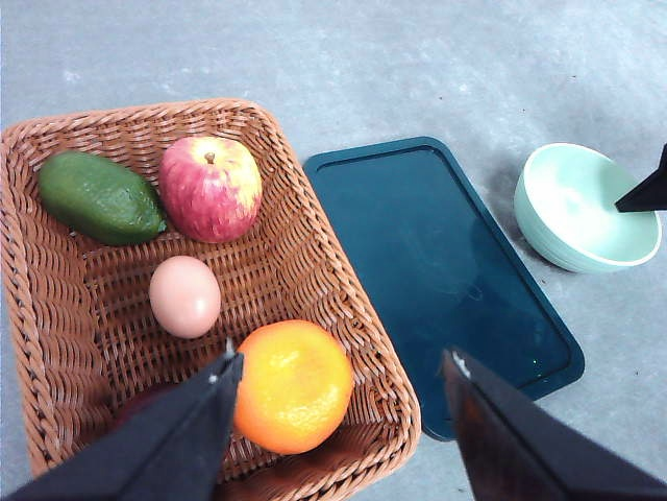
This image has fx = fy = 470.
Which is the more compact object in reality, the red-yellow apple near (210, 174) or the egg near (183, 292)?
the egg
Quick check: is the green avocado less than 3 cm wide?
no
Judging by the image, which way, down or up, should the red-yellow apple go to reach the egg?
down
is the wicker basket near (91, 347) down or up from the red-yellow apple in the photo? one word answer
down
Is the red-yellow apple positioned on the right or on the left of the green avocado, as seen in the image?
right
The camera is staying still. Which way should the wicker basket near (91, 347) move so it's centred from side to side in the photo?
right
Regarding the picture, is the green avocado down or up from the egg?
up
